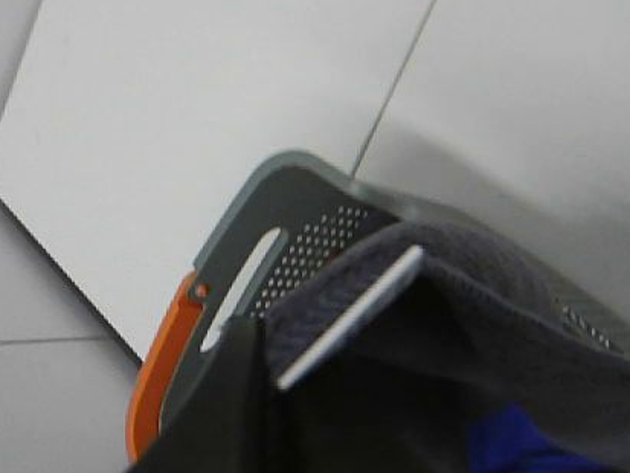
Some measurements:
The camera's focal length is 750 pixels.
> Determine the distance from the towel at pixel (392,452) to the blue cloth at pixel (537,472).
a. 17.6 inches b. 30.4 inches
a
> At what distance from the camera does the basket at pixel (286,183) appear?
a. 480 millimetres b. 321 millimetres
a
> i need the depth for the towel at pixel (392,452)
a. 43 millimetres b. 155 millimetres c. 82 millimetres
c
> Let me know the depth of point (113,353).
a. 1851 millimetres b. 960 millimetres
b
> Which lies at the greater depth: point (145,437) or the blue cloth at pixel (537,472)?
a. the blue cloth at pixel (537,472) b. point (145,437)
b
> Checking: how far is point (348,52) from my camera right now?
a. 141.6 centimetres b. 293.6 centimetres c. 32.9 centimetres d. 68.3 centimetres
d
